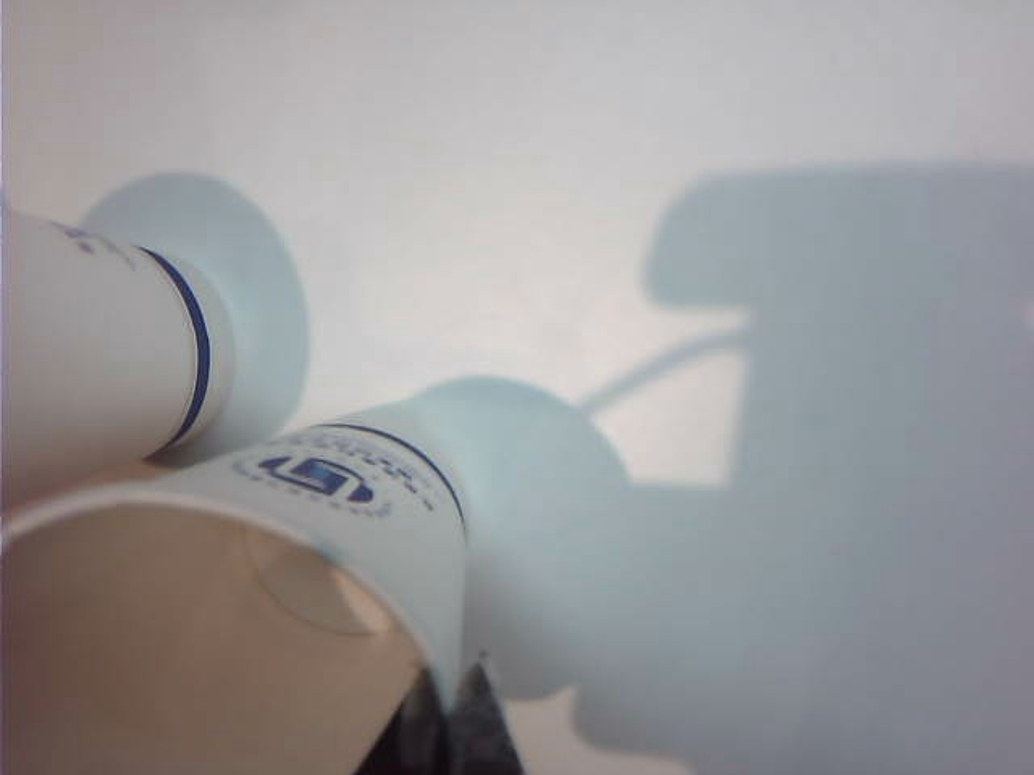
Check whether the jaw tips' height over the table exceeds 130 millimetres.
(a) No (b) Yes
(a) No
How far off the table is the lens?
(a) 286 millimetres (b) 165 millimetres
(b) 165 millimetres
